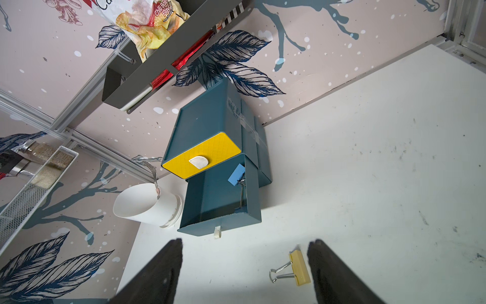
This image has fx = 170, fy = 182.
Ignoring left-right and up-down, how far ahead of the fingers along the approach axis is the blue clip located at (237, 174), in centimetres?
29.9cm
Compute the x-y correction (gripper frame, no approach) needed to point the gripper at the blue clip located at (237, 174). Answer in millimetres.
20mm to the left and 156mm down
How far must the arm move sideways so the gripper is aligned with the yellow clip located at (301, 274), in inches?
4.2in to the right
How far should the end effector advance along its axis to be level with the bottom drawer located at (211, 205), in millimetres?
278mm
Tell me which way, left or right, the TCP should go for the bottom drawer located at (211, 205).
left
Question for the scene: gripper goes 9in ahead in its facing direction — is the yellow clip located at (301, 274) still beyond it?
nope
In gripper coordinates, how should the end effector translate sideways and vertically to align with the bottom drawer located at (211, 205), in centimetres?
8.7cm to the left and 23.2cm down
